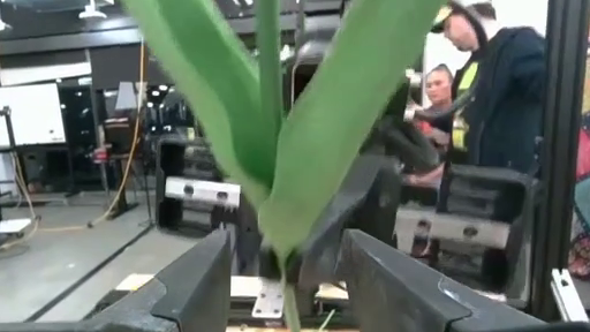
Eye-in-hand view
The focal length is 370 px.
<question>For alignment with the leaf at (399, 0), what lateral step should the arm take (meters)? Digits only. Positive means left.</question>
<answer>-0.014</answer>
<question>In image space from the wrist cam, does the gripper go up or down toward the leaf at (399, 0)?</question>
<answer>up</answer>
